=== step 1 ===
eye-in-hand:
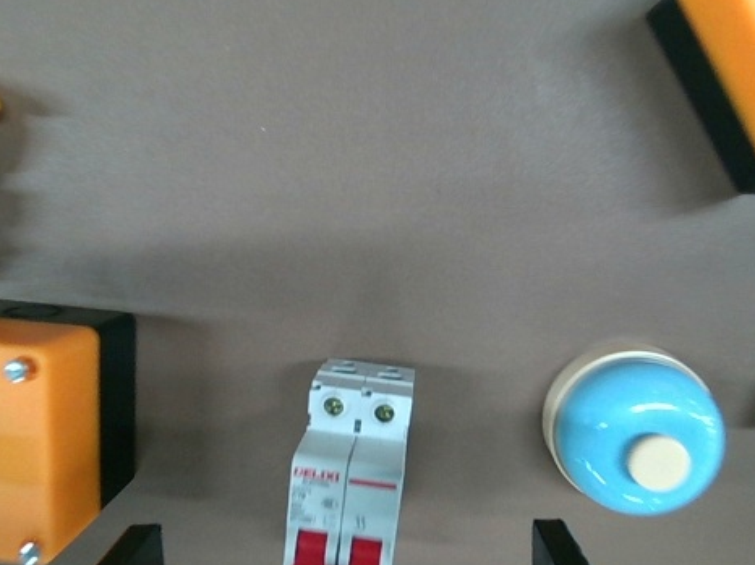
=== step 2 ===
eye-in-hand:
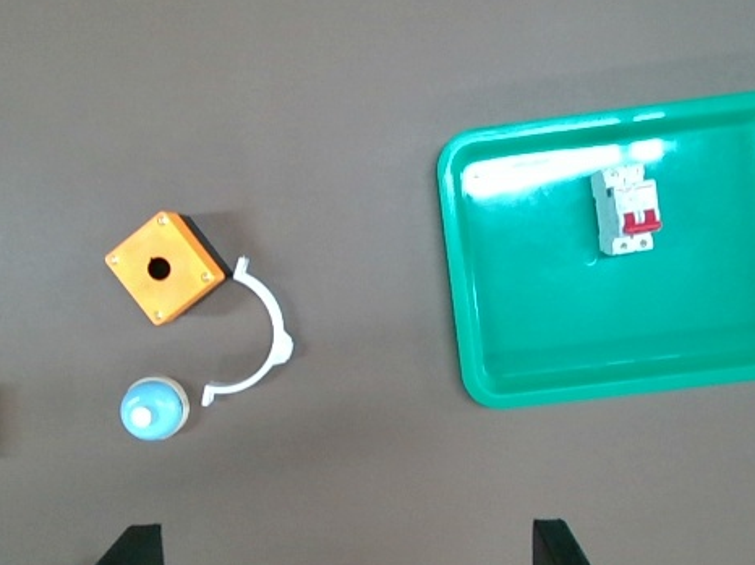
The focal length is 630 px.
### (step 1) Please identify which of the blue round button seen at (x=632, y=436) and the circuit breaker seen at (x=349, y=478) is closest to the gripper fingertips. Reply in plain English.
Given the blue round button seen at (x=632, y=436) and the circuit breaker seen at (x=349, y=478), the closer one to the gripper is the circuit breaker.

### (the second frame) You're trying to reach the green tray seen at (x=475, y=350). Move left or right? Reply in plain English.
In the photo, the green tray seen at (x=475, y=350) is found to the right of the gripper.

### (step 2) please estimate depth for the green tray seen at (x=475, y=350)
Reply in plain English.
The green tray seen at (x=475, y=350) is at a depth of 596 mm.

